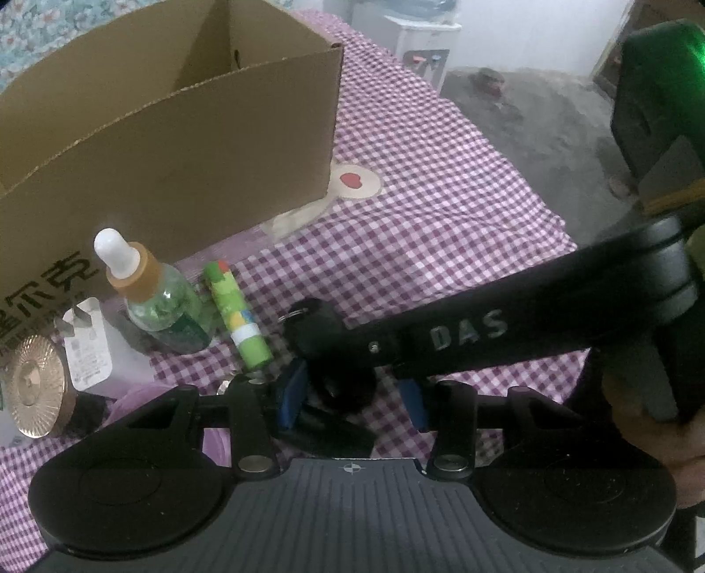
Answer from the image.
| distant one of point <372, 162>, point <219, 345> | point <372, 162> |
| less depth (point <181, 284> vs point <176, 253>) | point <181, 284> |
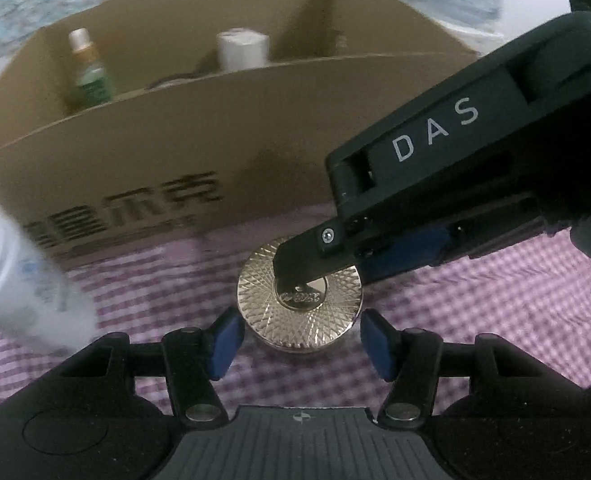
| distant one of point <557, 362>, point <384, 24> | point <384, 24> |
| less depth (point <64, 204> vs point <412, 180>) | point <412, 180> |
